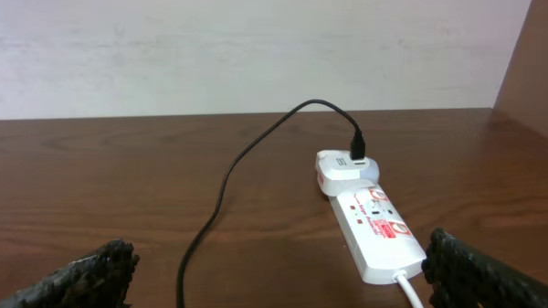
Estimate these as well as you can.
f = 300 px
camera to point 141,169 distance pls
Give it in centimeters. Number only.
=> 43.7
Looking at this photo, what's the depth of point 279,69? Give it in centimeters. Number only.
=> 58.9
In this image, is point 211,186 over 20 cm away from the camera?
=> yes
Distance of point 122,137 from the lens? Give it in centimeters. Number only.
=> 52.3
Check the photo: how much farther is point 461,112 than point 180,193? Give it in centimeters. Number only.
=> 26.3
